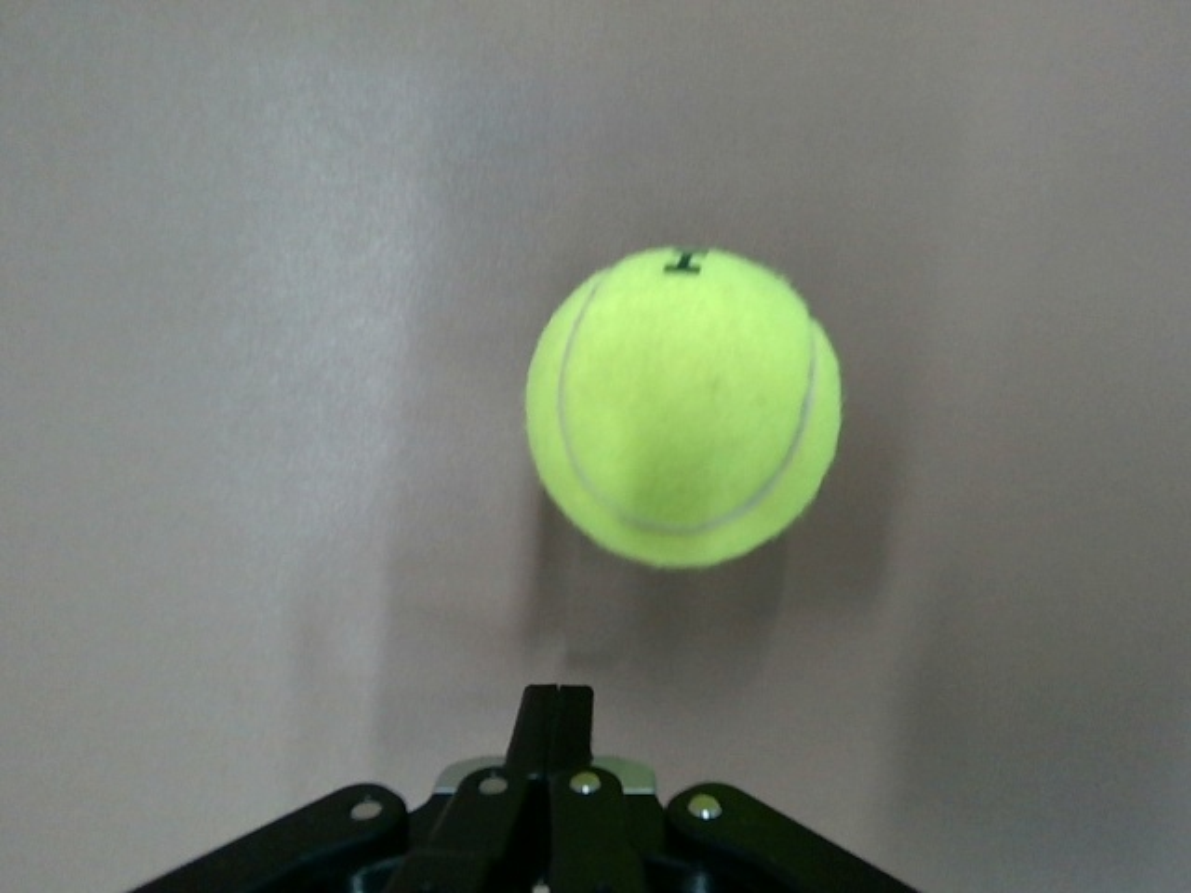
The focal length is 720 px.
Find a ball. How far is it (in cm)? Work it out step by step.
Position in the image: (683, 406)
Edge pixels: (525, 408), (842, 408)
Span in pixels = 842 - 525 = 317 px
True span: about 5.4 cm
Depth = focal length * true span / span in pixels = 720 * 5.4 / 317 = 12.3 cm
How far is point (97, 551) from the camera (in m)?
0.156
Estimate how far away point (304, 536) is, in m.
0.163
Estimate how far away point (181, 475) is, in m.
0.157
